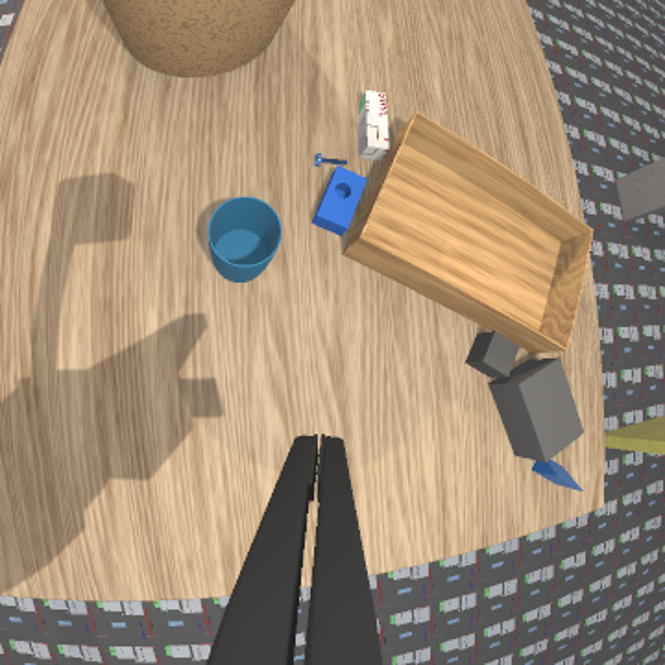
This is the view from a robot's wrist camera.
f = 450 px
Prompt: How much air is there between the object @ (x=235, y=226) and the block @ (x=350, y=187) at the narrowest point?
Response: 5.2 cm.

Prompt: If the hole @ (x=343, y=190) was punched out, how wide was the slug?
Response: 1.7 cm.

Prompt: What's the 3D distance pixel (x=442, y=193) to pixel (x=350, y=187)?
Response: 12.1 cm.

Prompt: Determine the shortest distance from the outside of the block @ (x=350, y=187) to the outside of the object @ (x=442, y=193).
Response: 0.8 cm.

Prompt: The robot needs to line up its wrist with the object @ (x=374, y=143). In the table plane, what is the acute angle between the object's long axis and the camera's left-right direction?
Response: 89 degrees.

